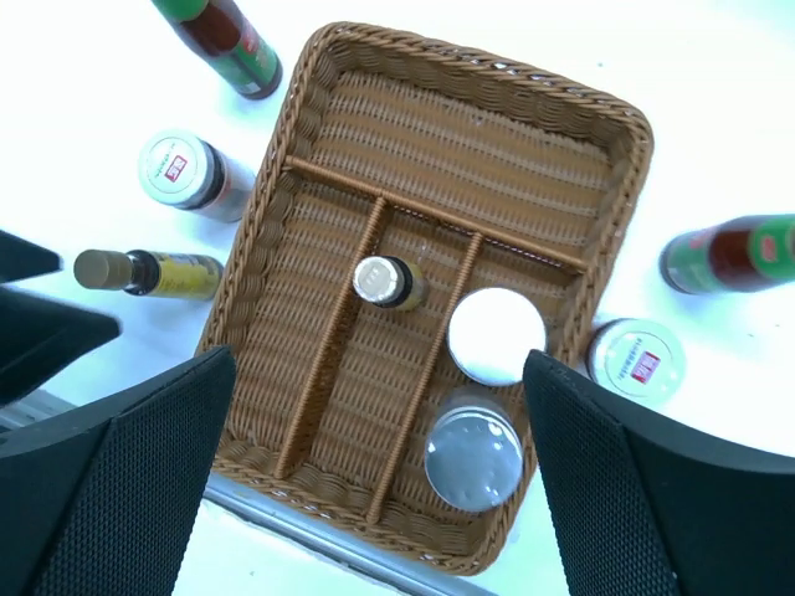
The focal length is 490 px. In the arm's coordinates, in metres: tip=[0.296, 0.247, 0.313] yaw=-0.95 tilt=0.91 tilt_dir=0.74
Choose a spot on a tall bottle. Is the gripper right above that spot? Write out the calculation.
Tall bottle: at (727, 255)
Going straight down, the gripper lands at: (439, 331)
Gap right in the image ≈ 0.192 m
Gap up in the image ≈ 0.053 m
Image right, in the arm's axes = (cos(yaw), sin(yaw)) = (cos(-0.95), sin(-0.95)) = (0.582, -0.813)
Image up, in the arm's axes = (-sin(yaw), cos(yaw)) = (0.813, 0.582)
Move = gap right × image right + gap up × image up = 0.192 × (0.582, -0.813) + 0.053 × (0.813, 0.582) = (0.155, -0.125) m
New position = tip + move = (0.296, 0.247) + (0.155, -0.125) = (0.451, 0.122) m
Distance to move = √(0.155² + (-0.125)²) = 0.199 m
Lined up (within 0.02 m)? 0.199 ≥ 0.02, so no
